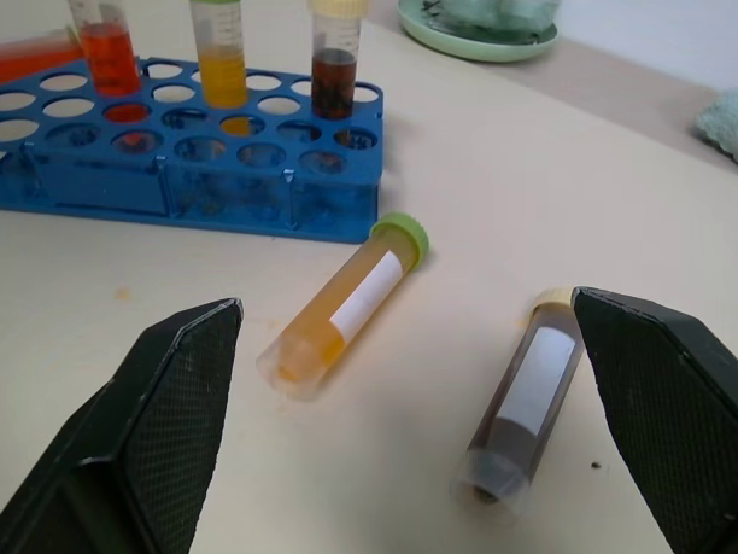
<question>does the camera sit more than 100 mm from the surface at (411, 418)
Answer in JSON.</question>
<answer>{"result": true}</answer>
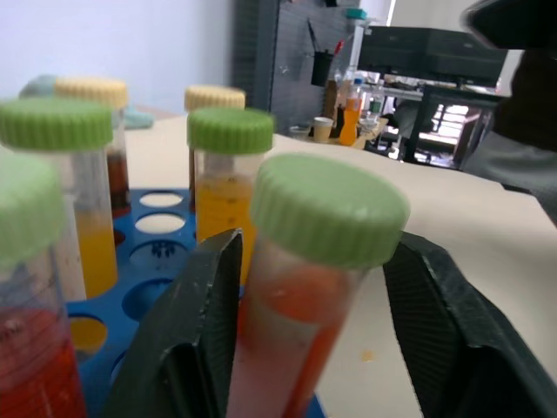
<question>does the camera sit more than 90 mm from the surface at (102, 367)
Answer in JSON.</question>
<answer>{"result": true}</answer>
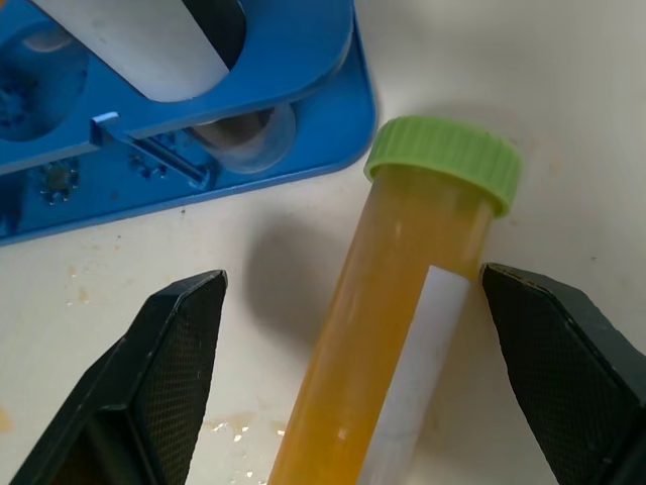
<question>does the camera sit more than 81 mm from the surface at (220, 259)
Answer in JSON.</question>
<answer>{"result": true}</answer>
